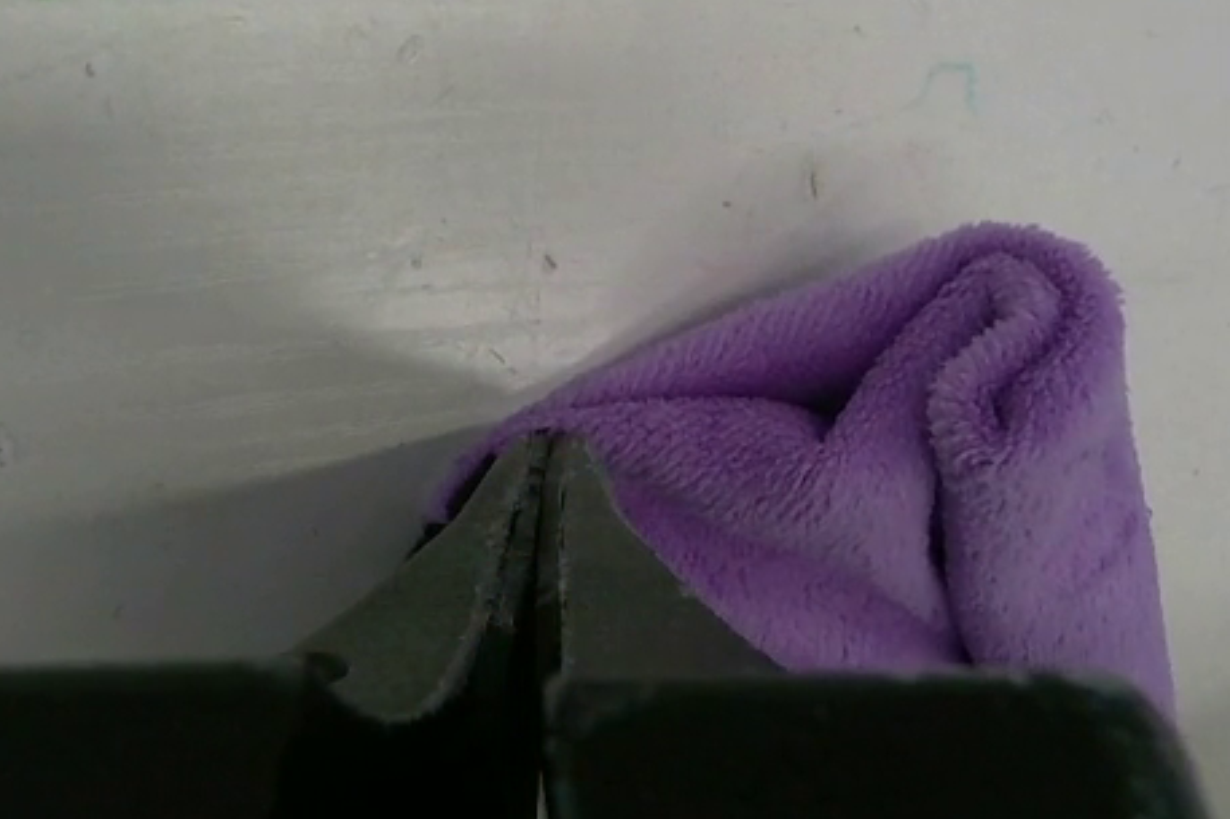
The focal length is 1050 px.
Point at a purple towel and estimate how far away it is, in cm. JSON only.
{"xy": [876, 460], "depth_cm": 14.8}
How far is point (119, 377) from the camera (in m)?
0.124
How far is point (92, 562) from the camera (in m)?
0.126
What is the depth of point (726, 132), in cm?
16.4
